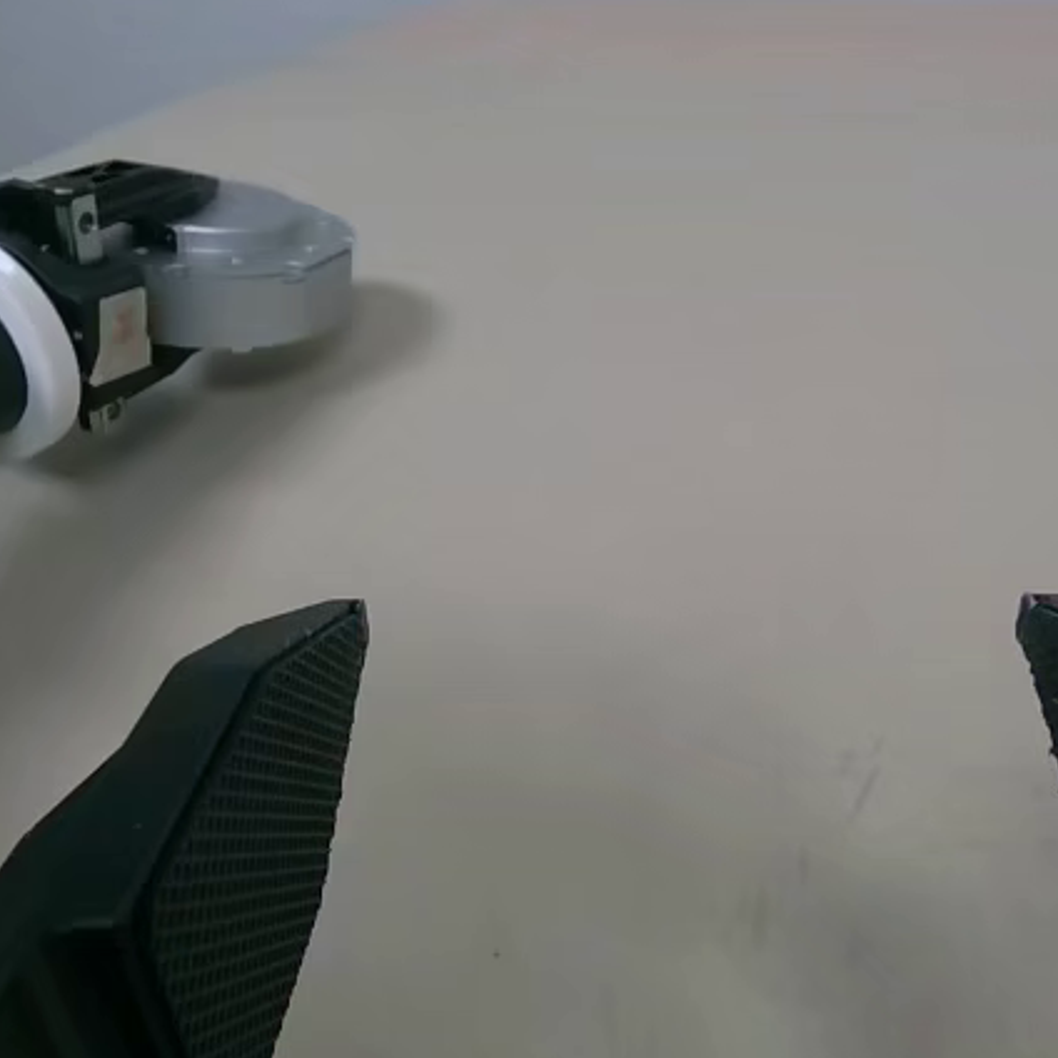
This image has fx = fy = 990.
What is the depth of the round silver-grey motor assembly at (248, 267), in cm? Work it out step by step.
Physical size ~ 6.0 cm
Edges: (146, 260), (350, 274)
Apparent size = sqrt((350 - 146)**2 + (274 - 260)**2) = 204 px
Depth = focal length * physical size / apparent size = 990 * 6.0 / 204 = 29.1 cm
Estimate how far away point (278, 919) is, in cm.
7.7
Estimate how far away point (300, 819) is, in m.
0.08
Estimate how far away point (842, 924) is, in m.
0.17
